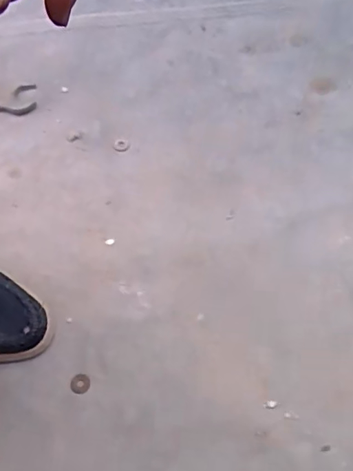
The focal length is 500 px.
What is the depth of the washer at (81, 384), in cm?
56.5
